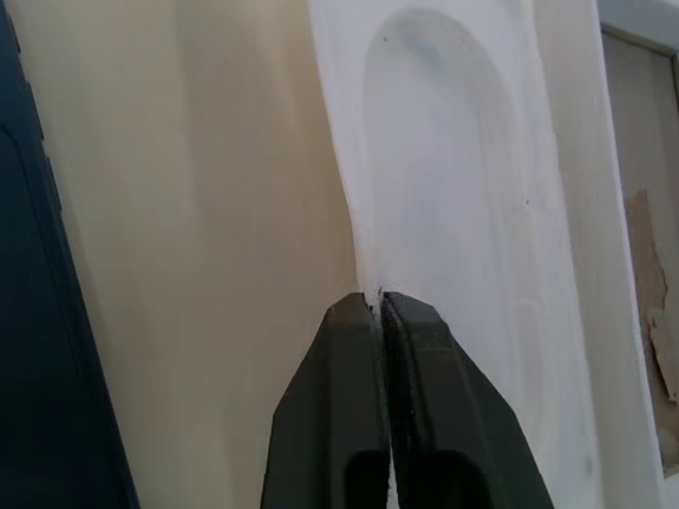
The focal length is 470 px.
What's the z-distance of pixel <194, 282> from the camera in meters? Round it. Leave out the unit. 0.11
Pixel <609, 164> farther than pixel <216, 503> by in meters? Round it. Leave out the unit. 0.05
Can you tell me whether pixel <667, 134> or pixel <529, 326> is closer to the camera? pixel <529, 326>
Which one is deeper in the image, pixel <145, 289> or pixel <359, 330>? pixel <145, 289>
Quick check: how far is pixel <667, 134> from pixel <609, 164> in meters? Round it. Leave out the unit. 0.10
